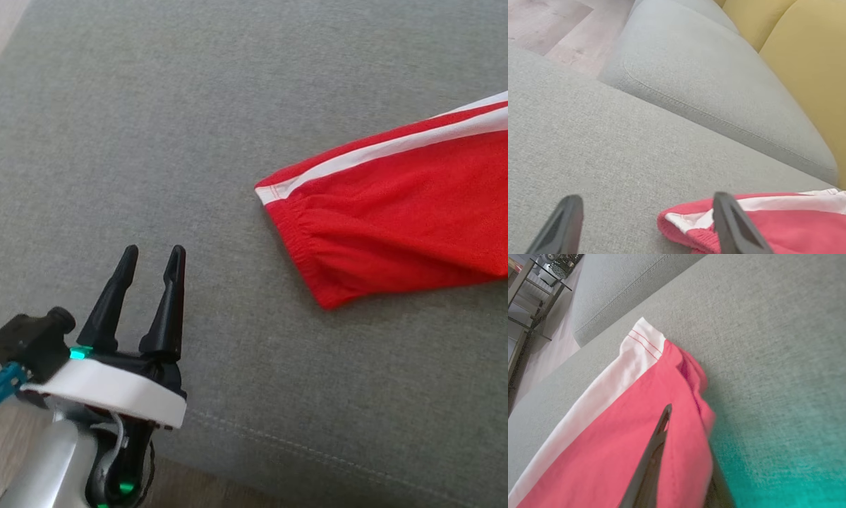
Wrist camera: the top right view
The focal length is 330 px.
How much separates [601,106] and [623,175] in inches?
4.97

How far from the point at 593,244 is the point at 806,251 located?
0.177 meters

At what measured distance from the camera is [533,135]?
281mm

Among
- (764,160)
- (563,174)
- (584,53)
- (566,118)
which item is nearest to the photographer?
(563,174)

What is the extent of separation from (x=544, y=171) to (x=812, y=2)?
1429 mm

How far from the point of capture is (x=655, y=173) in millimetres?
310

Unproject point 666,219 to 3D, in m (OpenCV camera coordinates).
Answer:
(-0.008, 0.066, 0.232)

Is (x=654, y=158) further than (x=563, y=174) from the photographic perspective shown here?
Yes

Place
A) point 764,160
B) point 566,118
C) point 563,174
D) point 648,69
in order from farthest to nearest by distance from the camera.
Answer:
point 648,69, point 764,160, point 566,118, point 563,174

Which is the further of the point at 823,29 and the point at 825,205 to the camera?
the point at 823,29

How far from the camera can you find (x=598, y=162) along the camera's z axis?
0.939 ft

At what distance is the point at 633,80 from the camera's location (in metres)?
0.645

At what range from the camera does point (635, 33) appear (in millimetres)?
892

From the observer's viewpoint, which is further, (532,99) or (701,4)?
(701,4)

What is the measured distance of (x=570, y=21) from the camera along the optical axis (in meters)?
1.871

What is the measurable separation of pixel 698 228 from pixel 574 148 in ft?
0.446

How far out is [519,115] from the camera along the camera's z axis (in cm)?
29.8

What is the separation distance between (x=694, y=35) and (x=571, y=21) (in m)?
1.090

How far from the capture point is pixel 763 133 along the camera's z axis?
2.286 feet

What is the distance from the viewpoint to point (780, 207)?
1.085 ft

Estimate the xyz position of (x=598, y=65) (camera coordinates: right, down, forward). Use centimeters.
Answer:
(-35.6, -27.4, 152.5)

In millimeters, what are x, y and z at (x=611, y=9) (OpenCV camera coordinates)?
(-485, -854, 2549)

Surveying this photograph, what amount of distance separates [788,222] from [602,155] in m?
0.188
